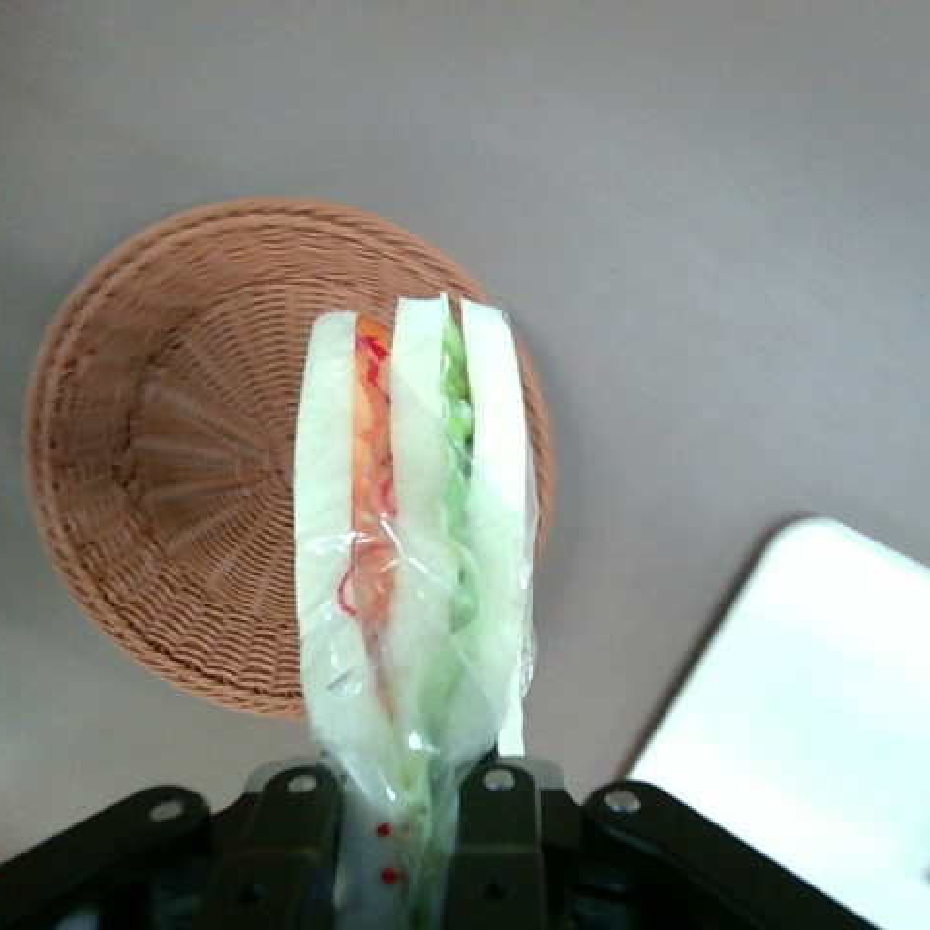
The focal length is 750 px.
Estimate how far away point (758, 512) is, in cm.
47.9
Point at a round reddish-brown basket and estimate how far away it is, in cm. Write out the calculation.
Pixel: (163, 398)
Edge pixels: (121, 646), (318, 201)
Size in the image = √((318 − 121)² + (646 − 201)²) = 487 px
True size ≈ 27.7 cm
Distance from the camera = focal length × true size / size in the image = 750 × 27.7 / 487 = 42.7 cm
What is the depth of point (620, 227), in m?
0.44
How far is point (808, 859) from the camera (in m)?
0.53
